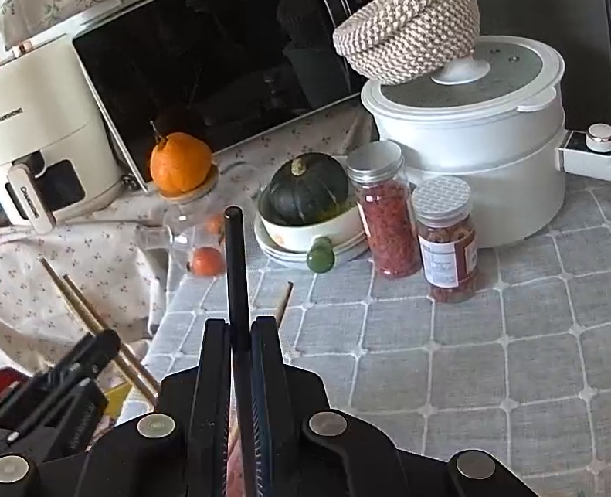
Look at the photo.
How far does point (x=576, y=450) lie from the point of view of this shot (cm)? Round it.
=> 31
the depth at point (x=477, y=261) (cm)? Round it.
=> 50
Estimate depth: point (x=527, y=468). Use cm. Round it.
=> 32
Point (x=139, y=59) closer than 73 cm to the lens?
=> Yes
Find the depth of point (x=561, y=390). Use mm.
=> 355
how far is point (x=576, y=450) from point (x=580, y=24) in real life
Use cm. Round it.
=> 50
